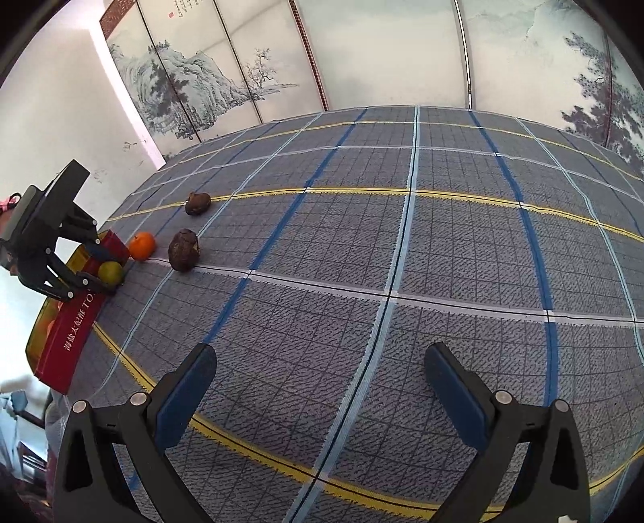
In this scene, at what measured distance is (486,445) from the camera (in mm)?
43

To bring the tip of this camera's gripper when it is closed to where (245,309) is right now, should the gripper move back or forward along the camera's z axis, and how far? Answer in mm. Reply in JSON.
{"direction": "forward", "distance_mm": 33}

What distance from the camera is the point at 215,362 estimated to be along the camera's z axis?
108 millimetres

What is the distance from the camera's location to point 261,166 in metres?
0.327

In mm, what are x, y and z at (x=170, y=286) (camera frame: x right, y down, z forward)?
(-142, 12, 204)

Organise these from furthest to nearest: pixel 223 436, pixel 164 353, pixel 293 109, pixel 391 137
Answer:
pixel 293 109
pixel 391 137
pixel 164 353
pixel 223 436

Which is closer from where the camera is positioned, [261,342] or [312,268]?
[261,342]

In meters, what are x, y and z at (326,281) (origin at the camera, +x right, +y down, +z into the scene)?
(0.004, 0.005, 0.161)

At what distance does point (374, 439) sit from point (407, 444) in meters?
0.016

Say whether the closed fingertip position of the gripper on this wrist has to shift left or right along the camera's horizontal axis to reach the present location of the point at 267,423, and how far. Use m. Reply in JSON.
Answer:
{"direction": "left", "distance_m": 0.029}

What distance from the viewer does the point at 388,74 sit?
22.33 inches

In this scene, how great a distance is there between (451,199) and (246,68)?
1.167 meters

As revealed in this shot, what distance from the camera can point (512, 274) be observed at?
0.125 metres

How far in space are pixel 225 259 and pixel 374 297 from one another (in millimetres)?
133

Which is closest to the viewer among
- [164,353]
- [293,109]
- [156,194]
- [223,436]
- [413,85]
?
[223,436]

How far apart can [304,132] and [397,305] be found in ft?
1.241

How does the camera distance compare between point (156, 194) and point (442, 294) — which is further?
point (156, 194)

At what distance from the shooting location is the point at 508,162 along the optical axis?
202mm

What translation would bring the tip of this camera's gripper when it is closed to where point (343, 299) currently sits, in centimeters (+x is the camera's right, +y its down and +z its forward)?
(1.3, -2.1, 1.9)

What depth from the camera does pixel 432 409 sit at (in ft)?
0.307

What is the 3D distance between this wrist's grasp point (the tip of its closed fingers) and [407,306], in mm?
52

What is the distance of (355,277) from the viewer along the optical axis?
6.19 inches

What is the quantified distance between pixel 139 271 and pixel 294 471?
0.274 meters

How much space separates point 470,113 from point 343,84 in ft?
1.665

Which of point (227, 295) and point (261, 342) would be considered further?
point (227, 295)

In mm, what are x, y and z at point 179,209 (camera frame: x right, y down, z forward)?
(-210, -95, 316)

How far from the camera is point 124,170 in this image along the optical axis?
49.91 inches
